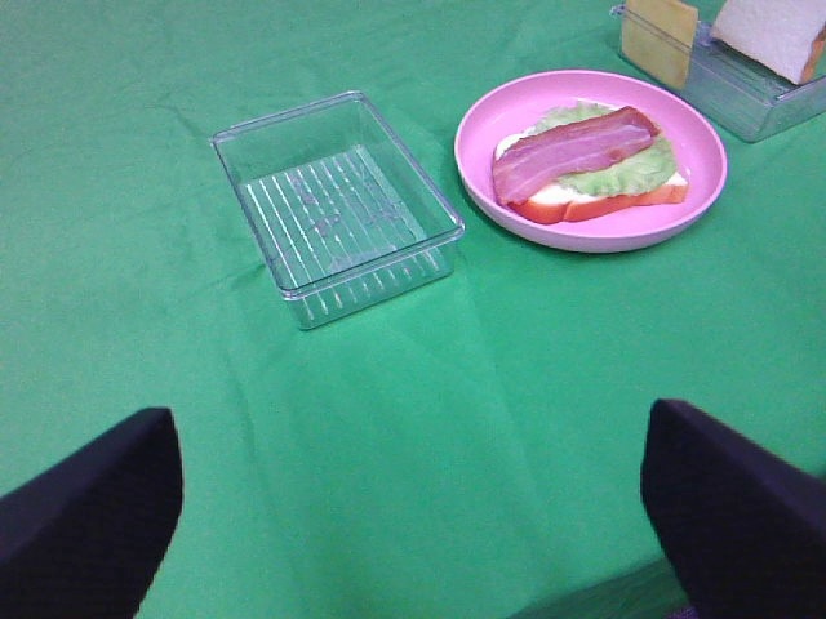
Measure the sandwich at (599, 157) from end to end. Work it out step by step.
Physical span ≈ 14.8 cm
Edges: (493, 178), (670, 144)
Apparent span = √((670 − 493)² + (178 − 144)²) = 180 px
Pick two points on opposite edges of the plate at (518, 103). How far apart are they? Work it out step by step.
Physical span ≈ 20.7 cm
Edges: (456, 161), (725, 161)
Apparent span = 725 − 456 = 269 px
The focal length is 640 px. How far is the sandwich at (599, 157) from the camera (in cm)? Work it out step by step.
Depth = focal length × physical span ÷ apparent span = 640 × 14.8 ÷ 180 = 52.6 cm
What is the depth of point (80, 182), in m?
0.552
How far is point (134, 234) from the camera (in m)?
0.509
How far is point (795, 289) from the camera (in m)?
0.449
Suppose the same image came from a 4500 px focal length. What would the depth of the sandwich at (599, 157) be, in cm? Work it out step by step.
Depth = focal length × physical span ÷ apparent span = 4500 × 14.8 ÷ 180 = 370.0 cm
